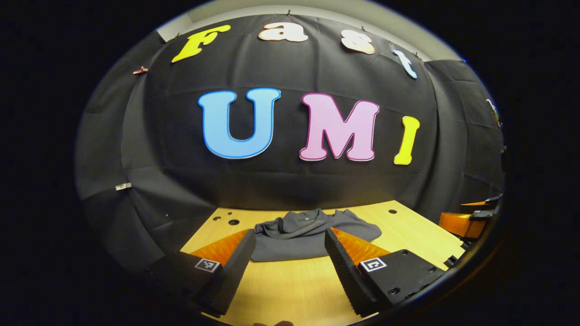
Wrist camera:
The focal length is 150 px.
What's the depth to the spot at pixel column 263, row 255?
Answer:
39.6 cm
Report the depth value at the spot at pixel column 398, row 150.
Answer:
59.6 cm
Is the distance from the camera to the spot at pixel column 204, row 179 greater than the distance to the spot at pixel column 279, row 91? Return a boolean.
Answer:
true
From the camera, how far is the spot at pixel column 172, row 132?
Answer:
51.0 cm
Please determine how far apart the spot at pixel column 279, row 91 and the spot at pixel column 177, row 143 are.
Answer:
53.9 cm
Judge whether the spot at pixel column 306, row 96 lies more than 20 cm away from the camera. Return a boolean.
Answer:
true
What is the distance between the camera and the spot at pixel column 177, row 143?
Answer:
53.2 cm
